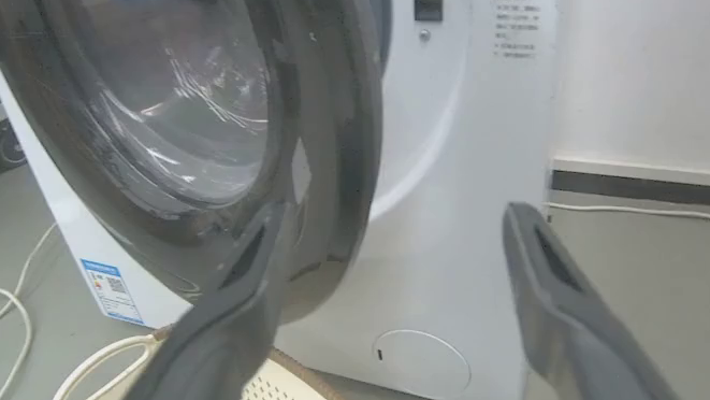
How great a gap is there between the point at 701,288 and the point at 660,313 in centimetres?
9.2

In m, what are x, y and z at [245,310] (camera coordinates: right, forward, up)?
(-0.017, 0.085, -0.018)

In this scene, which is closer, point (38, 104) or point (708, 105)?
point (38, 104)

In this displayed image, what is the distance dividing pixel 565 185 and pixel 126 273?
762mm

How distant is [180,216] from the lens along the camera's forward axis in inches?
20.22

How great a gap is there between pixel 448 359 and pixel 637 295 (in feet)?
1.219

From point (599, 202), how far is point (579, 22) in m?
0.334

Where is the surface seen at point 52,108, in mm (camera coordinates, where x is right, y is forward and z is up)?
(-307, 543, 93)

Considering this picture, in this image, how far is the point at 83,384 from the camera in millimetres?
777

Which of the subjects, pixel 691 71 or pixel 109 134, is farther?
pixel 691 71

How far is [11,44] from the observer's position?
0.523 meters

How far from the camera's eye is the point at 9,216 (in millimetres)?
1163

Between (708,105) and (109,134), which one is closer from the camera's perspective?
(109,134)

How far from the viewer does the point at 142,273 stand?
0.703 metres

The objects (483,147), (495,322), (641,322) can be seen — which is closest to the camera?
(483,147)

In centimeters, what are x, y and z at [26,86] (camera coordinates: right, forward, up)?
(-33.2, 54.0, 11.5)

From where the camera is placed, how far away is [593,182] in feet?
3.140

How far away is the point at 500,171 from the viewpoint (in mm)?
423

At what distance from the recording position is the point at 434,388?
0.614 m

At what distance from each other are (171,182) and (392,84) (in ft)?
0.821

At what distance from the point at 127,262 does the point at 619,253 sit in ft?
2.444

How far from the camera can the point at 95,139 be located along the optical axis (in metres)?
0.548

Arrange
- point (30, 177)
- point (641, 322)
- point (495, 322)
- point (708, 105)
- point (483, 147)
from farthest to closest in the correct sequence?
1. point (30, 177)
2. point (708, 105)
3. point (641, 322)
4. point (495, 322)
5. point (483, 147)
